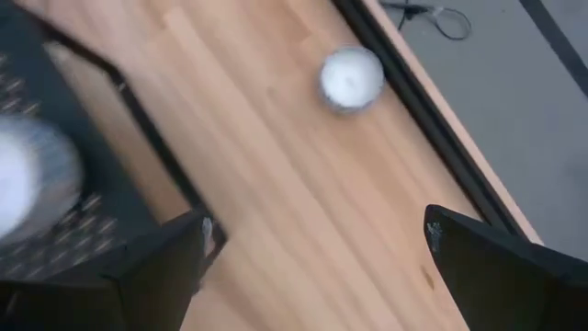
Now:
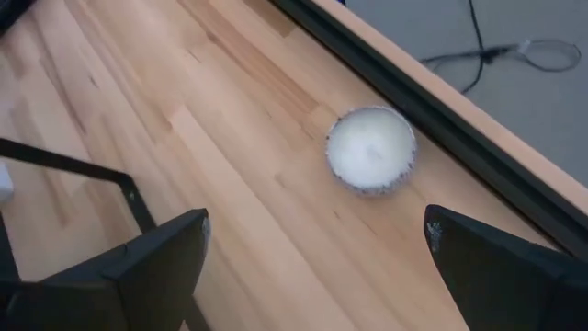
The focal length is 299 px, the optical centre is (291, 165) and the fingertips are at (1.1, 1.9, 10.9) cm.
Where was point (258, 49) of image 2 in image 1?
out of view
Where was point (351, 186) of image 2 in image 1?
[334, 104]
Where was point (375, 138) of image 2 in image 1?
[354, 73]
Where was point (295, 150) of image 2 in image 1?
[286, 69]
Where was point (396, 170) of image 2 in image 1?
[366, 98]
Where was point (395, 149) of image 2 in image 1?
[367, 83]
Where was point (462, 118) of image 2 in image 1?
[410, 69]
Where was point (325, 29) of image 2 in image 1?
out of view
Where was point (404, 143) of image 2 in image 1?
[375, 81]
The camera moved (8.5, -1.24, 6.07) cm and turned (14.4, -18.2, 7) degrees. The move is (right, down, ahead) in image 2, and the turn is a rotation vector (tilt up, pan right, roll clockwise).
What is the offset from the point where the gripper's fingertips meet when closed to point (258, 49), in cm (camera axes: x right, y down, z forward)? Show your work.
Same point in image 1: out of view, so can't triangulate
Depth ≈ 29.0 cm
Right of the camera = (x − centre x) × depth ÷ focal length = (258 − 291) × 29.0 ÷ 299 = -3.2 cm
Down from the camera = (y − centre y) × depth ÷ focal length = (49 − 165) × 29.0 ÷ 299 = -11.3 cm
From the fingertips = (right, down, depth) − fingertips = (-3.2, -11.3, 29.0) − (1.1, 1.9, 10.9) = (-4.3, -13.2, 18.1) cm
Between the fingers? no
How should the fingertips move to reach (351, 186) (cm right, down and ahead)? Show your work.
Same point in image 1: (334, 104)
Lens distortion: small
Corrected for the turn = (334, 104) rotated by (-14.4, 18.2, -7) degrees = (433, 167)
Parallax in x = 433 − 351 = 82 px
Pixels from centre = 433 − 291 = 142 px
Depth = (focal length × move right − pixels from centre × move ahead) ÷ parallax = (299 × 8.5 − 142 × 6.07) ÷ 82 = (2541.5 − 861.94) ÷ 82 = 1679.56 ÷ 82 = 20.5 cm
Right of the camera = (x − centre x) × depth ÷ focal length = (351 − 291) × 20.5 ÷ 299 = 4.1 cm
Down from the camera = (y − centre y) × depth ÷ focal length = (186 − 165) × 20.5 ÷ 299 = 1.4 cm
From the fingertips = (right, down, depth) − fingertips = (4.1, 1.4, 20.5) − (1.1, 1.9, 10.9) = (3.0, -0.5, 9.6) cm
Between the fingers? no
